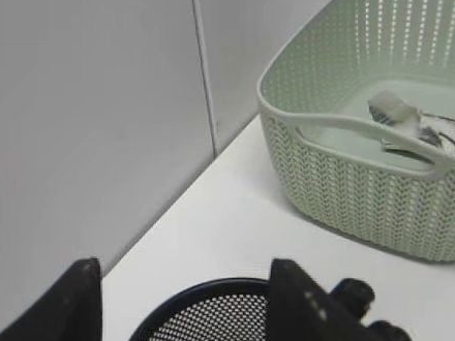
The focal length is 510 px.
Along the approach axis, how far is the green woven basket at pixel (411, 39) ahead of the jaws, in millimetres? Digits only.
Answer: 335
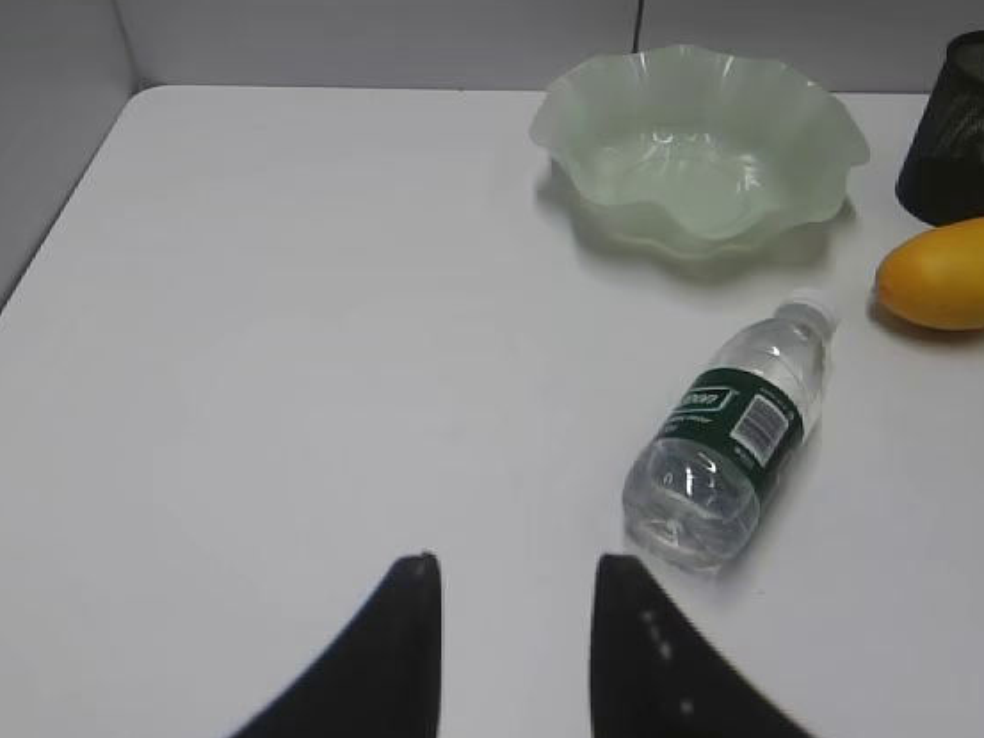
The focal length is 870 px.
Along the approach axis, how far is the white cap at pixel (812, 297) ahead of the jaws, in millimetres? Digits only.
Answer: 380
